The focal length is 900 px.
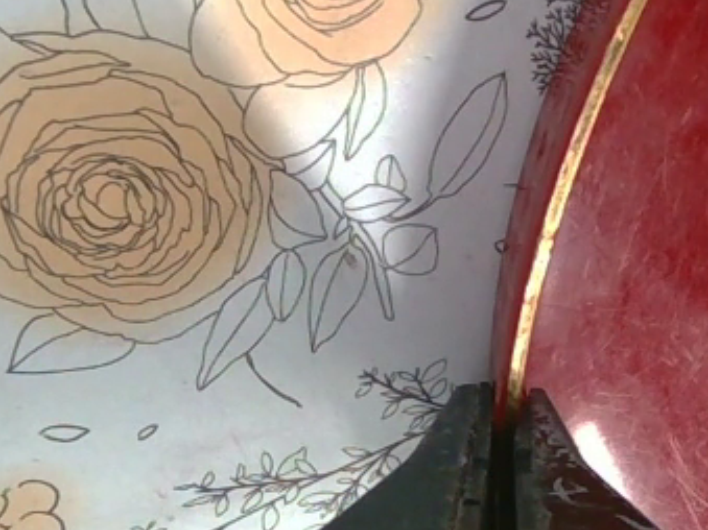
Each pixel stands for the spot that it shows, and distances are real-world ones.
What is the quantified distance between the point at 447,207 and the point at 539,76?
0.024 meters

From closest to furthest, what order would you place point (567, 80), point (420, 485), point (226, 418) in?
point (420, 485) → point (567, 80) → point (226, 418)

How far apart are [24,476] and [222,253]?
0.142 feet

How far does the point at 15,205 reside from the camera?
0.122m

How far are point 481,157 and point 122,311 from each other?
0.182 ft

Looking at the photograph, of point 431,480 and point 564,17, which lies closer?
point 431,480

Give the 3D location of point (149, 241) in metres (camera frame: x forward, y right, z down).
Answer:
(0.128, -0.027, -0.003)

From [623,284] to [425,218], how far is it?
3.4 cm

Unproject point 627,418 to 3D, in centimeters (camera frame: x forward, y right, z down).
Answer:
(15.0, 4.7, 2.7)

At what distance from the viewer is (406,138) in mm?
130

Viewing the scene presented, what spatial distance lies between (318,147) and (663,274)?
5.9 cm

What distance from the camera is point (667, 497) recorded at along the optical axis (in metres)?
0.159

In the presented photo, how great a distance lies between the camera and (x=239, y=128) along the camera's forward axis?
12.5cm

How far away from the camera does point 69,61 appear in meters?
0.117

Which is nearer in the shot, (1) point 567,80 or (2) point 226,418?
(1) point 567,80

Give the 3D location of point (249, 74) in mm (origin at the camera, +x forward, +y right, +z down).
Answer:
(122, -13, -25)

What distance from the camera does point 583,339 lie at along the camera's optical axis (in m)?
0.141

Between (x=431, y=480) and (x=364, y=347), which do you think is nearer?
(x=431, y=480)

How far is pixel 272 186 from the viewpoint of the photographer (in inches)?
5.06

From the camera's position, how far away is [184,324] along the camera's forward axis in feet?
0.439

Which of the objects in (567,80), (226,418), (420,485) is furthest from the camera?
(226,418)

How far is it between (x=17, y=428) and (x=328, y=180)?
56mm

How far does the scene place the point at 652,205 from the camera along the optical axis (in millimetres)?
136
